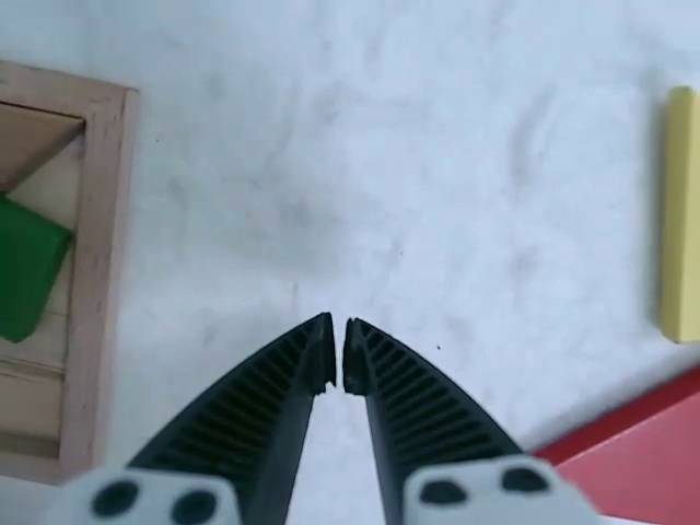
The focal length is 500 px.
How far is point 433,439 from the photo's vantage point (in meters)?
0.088

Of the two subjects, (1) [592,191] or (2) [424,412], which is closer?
(2) [424,412]

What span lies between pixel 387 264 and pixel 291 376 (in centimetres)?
5.0

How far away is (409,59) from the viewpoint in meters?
0.131

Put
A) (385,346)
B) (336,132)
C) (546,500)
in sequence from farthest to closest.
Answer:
(336,132), (385,346), (546,500)

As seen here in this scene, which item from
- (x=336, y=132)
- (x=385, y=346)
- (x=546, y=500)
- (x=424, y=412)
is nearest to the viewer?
(x=546, y=500)

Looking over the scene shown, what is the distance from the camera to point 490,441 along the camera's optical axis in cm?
8.7

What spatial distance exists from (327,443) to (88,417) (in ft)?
0.242

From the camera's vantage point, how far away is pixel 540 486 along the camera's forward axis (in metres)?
0.075

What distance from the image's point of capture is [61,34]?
134mm

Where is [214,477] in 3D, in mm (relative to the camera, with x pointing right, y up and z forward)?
(-21, -36, 80)

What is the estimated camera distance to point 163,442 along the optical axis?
0.087 m

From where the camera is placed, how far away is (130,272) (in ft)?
0.481

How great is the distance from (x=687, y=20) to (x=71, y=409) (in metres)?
0.202

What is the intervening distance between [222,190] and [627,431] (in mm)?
138

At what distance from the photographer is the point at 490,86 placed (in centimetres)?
13.1

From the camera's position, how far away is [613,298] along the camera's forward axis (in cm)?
14.4

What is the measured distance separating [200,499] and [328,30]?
112mm

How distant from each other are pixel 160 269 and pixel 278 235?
37mm

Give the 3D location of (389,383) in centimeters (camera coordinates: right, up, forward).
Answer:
(0.9, -2.6, 10.3)

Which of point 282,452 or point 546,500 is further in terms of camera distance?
point 282,452

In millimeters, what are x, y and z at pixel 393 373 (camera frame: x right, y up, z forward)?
(10, -25, 105)

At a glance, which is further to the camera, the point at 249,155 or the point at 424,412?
the point at 249,155
